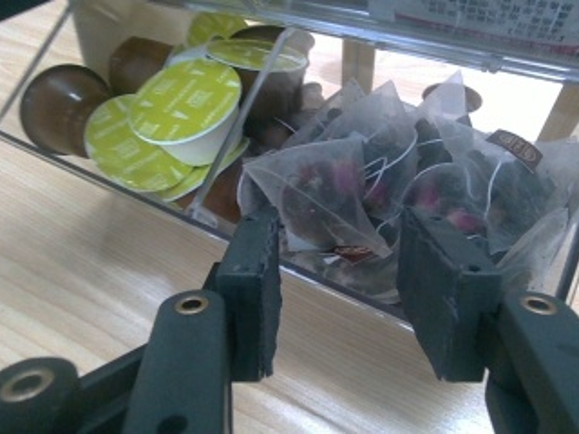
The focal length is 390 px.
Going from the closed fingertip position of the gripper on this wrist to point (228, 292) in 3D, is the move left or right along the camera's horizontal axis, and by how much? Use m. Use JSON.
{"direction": "left", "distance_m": 0.025}

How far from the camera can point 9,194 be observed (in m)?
0.289

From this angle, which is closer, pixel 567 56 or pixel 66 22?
pixel 567 56

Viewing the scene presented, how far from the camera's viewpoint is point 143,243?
0.249m

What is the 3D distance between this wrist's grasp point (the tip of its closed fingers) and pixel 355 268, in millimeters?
26

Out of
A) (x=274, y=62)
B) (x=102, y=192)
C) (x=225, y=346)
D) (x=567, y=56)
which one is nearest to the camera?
(x=225, y=346)

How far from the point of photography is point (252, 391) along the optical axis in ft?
0.606

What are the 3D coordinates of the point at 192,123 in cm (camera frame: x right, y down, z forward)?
(-4.1, -4.0, 17.1)

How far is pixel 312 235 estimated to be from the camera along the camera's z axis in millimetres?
147

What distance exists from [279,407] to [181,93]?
0.150m

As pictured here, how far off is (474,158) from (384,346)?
0.332 feet

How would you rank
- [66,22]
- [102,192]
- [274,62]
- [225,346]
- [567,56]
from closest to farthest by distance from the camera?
1. [225,346]
2. [567,56]
3. [274,62]
4. [66,22]
5. [102,192]

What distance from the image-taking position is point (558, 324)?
0.199 feet

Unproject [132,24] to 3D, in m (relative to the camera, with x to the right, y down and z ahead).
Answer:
(-0.091, -0.112, 0.231)

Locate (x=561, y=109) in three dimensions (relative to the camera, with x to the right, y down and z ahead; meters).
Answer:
(0.152, -0.060, 0.210)

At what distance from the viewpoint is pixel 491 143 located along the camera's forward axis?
5.71 inches

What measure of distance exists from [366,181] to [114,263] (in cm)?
16.1

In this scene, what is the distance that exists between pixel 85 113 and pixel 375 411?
0.667 feet

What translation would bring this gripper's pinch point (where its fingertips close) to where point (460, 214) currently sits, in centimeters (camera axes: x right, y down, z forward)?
(5.1, -0.7, 3.5)

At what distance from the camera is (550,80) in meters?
0.115

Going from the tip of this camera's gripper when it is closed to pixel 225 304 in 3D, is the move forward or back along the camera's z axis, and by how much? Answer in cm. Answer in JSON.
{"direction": "back", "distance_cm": 4.1}

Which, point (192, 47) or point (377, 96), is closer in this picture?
point (377, 96)

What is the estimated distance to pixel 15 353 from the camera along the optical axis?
206 mm

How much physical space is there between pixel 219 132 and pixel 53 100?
100mm

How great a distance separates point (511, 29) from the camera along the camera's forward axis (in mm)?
108
